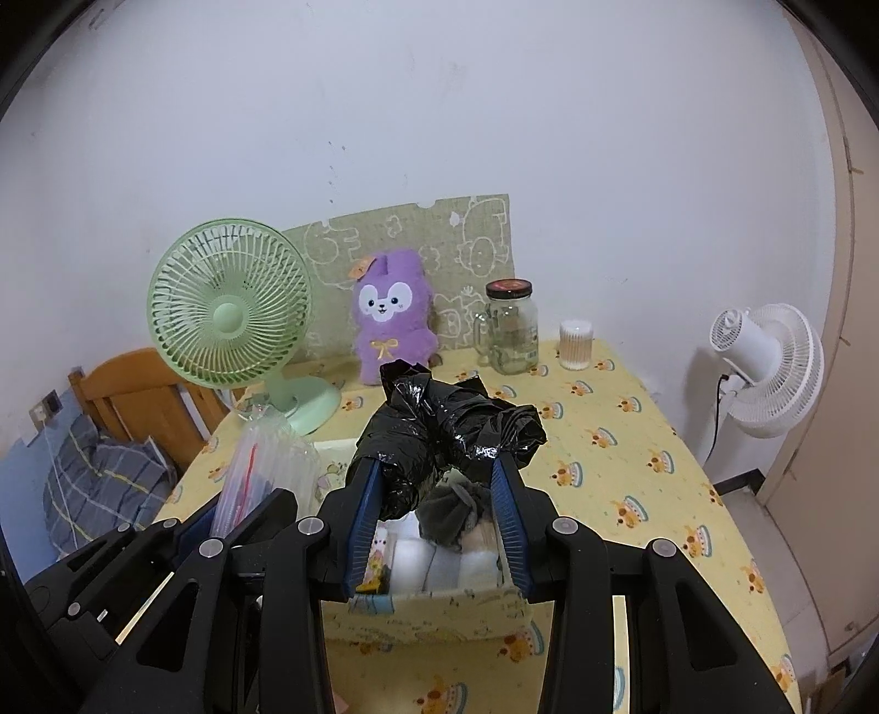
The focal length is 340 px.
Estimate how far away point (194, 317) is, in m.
0.312
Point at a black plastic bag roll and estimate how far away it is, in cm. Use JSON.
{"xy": [432, 427], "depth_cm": 12.8}
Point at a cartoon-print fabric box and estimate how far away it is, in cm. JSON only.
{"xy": [465, 596], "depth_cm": 15.3}
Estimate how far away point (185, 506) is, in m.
0.343
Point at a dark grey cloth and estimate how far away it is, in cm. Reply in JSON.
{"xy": [453, 509], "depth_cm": 26.8}
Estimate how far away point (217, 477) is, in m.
0.395
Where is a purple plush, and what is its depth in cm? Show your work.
Pixel: (391, 298)
Edges: (355, 320), (428, 312)
Size in pixels = √((428 - 355)² + (320 - 312)²) = 73 px
Real size ≈ 11.9 cm
Distance = focal length · real size / size in pixels = 340 · 11.9 / 73 = 55.4 cm
